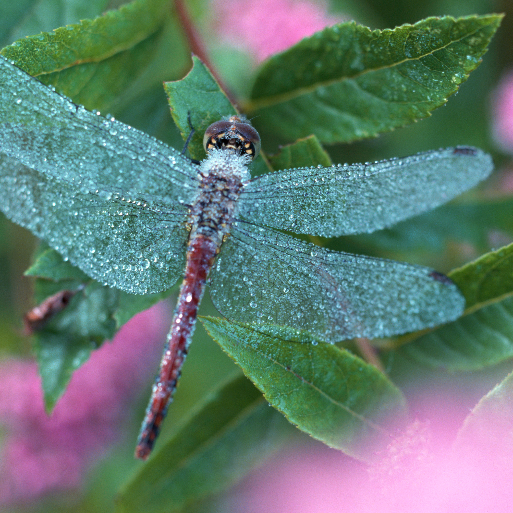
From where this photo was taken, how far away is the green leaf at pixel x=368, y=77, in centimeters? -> 8.0 centimeters
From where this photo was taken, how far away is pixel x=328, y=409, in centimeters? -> 7.2 centimeters
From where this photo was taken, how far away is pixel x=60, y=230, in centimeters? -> 8.1 centimeters
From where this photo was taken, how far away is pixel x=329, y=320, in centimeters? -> 8.0 centimeters
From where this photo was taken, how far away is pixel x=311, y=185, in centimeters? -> 8.3 centimeters
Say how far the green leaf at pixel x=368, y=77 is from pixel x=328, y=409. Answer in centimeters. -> 3.3 centimeters
